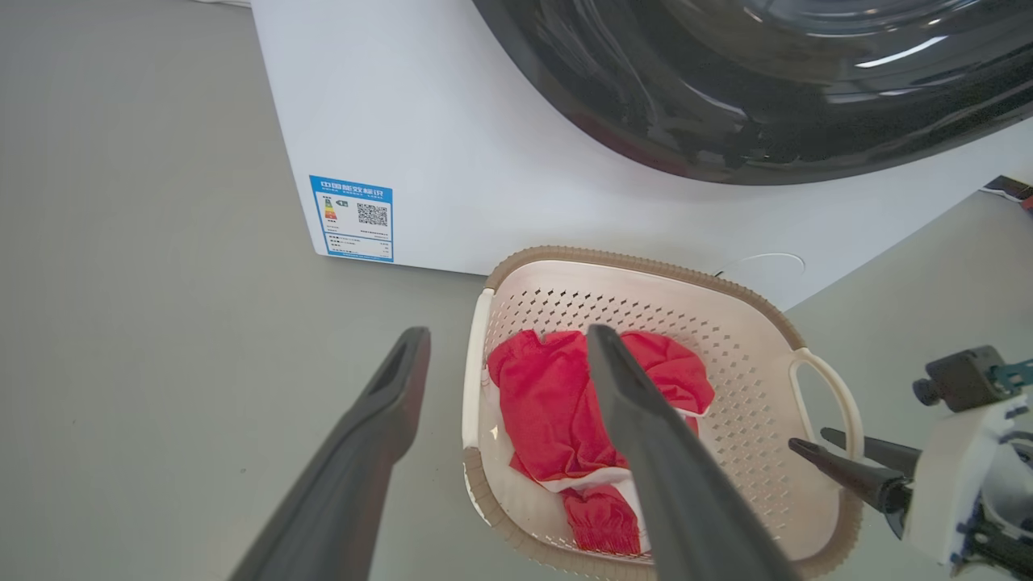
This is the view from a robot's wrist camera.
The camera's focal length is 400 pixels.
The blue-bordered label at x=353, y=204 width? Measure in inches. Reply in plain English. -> The width across the blue-bordered label at x=353, y=204 works out to 2.8 inches.
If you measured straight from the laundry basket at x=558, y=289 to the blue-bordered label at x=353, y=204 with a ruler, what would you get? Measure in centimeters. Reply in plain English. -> The estimated distance from the blue-bordered label at x=353, y=204 to the laundry basket at x=558, y=289 is 20.2 centimeters.
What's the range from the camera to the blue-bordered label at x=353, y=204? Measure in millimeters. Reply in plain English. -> Along the camera's viewing axis, the blue-bordered label at x=353, y=204 is 358 millimeters out.
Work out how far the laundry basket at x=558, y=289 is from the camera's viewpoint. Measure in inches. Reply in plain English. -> In camera coordinates, the laundry basket at x=558, y=289 has a depth of 14.4 inches.
